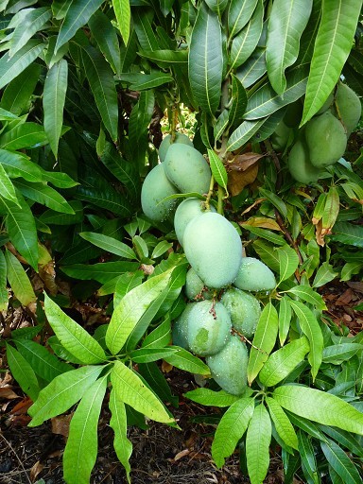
**What is the depth value of the mango leaf at (206, 60)? A rough figure will do. Answer in a sentence.**
That's 1.08 m.

**Find which of point (53, 124) and point (127, 100) lies farther from the camera. Answer in a sentence.**
Point (127, 100) is the more distant one.

**From this vantage point, how far off is point (305, 396)? A rough figure will do. Tell me briefly.**
Approximately 1.12 m.

**Tell me the distance from the viewpoint to the unripe mango at (213, 249). A rough figure will do. Tell me briefly.**
Roughly 1.01 m.

**Estimate how far from the lens point (292, 396) is. A rough figure will do. Tell me briefly.**
1.14 m, roughly.

